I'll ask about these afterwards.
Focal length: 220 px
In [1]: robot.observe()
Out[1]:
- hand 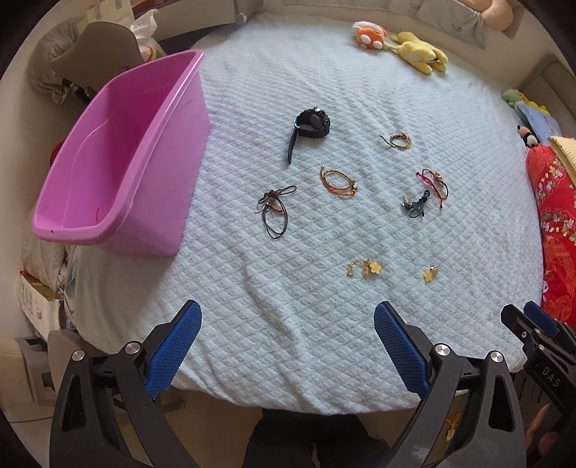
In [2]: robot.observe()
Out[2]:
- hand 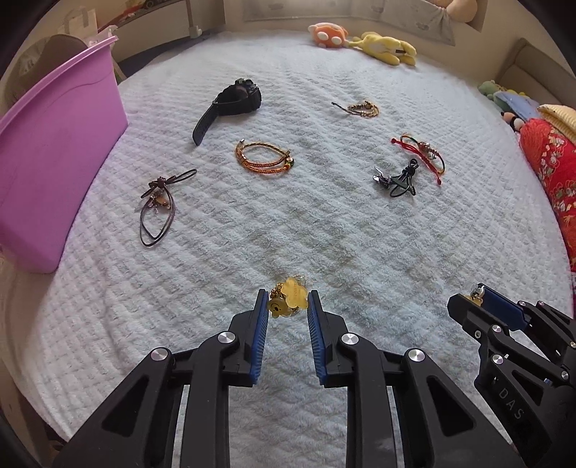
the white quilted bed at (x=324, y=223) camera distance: 7.4 inches
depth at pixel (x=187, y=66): 17.0 inches
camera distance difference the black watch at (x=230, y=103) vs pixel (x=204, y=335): 4.6 inches
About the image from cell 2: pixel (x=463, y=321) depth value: 4.2 inches
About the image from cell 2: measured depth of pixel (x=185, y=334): 5.5 inches
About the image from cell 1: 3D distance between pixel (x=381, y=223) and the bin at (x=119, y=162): 21.7 inches
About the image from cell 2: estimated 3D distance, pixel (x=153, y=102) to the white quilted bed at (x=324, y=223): 16.5 inches
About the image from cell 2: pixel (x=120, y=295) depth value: 5.8 inches
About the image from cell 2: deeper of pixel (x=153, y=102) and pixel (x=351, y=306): pixel (x=153, y=102)
